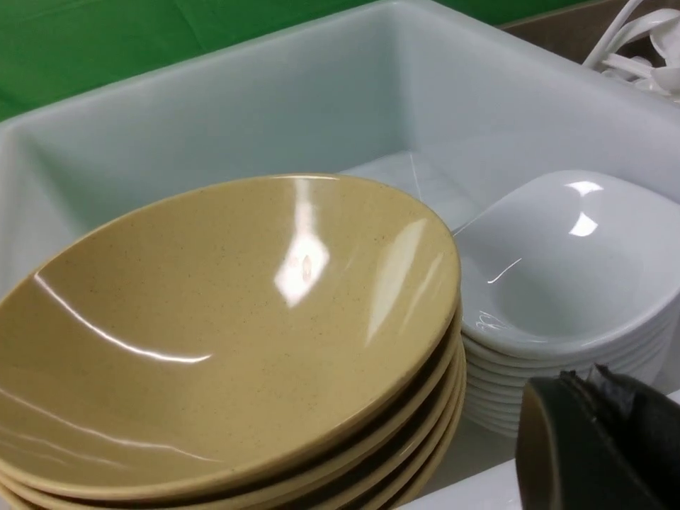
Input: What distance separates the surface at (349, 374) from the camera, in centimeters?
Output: 32.6
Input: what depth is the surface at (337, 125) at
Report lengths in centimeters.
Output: 65.0
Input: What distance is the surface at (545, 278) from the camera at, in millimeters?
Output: 368
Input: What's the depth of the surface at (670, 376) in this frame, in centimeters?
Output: 37.5
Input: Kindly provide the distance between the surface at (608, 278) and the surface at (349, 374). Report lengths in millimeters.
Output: 148
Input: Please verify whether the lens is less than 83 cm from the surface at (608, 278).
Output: yes
